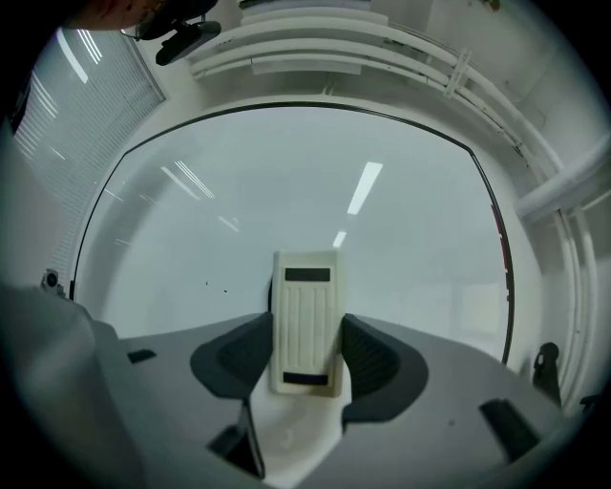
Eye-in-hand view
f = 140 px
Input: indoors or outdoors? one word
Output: Indoors
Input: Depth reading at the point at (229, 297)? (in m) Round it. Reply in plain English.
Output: The image puts the point at (229, 297) at a depth of 0.13m.
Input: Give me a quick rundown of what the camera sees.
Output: A gripper with dark pads is holding an off-white ribbed block with two dark strips, in front of a large glossy whiteboard. The board reflects lights and has a couple of small dark marks on it. There are window blinds on the left and white pipes along the top and right.
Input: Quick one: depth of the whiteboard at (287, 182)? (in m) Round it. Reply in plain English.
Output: The camera is separated from the whiteboard at (287, 182) by 0.17m.
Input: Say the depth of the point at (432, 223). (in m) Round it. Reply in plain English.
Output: The z-distance from the camera to the point at (432, 223) is 0.15m.
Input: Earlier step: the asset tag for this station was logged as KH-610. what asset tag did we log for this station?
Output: The asset tag logged for this station was KH-610.
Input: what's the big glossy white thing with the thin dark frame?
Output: a whiteboard
